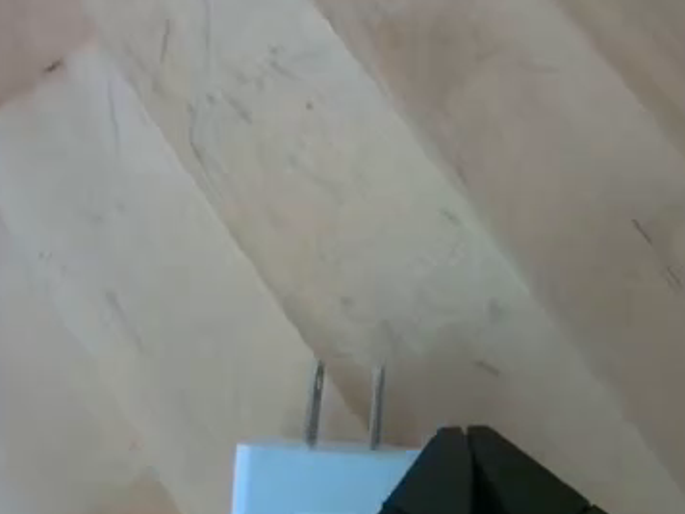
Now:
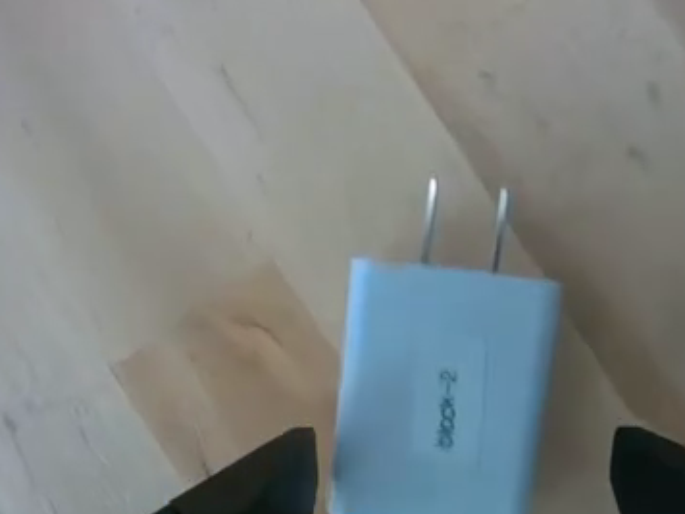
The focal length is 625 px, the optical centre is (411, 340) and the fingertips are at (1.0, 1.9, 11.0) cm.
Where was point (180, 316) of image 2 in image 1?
out of view
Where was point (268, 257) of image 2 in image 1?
[147, 463]
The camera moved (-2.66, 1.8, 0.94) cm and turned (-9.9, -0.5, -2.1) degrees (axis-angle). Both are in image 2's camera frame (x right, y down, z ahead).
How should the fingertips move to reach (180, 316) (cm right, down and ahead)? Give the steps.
In image 1: out of view, so can't triangulate
Depth ≈ 12.7 cm
Right of the camera = (x − centre x) × depth / focal length = (180 − 411) × 12.7 / 625 = -4.7 cm
Down from the camera = (y − centre y) × depth / focal length = (316 − 340) × 12.7 / 625 = -0.5 cm
From the fingertips = (right, down, depth) − fingertips = (-4.7, -0.5, 12.7) − (1.0, 1.9, 11.0) = (-5.7, -2.4, 1.7) cm
If I closed now, would that point be between the fingertips? no
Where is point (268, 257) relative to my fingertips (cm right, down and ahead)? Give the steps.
In image 1: (147, 463)
Lens distortion: small
Corrected for the turn = (147, 463) rotated by (9.9, 0.5, 2.1) degrees = (156, 344)
Shift in x = 156 − 268 = -112 px
Pixels from centre = 156 − 411 = -255 px
Depth = (focal length × move right − pixels from centre × move ahead) / shift = (625 × (-2.66) − (-255) × 0.94) / (-112) = (-1662.5 − (-239.7)) / (-112) = -1422.8 / (-112) = 12.7 cm
Right of the camera = (x − centre x) × depth / focal length = (268 − 411) × 12.7 / 625 = -2.9 cm
Down from the camera = (y − centre y) × depth / focal length = (257 − 340) × 12.7 / 625 = -1.7 cm
From the fingertips = (right, down, depth) − fingertips = (-2.9, -1.7, 12.7) − (1.0, 1.9, 11.0) = (-3.9, -3.6, 1.7) cm
If I closed now, would that point be between the fingertips? no
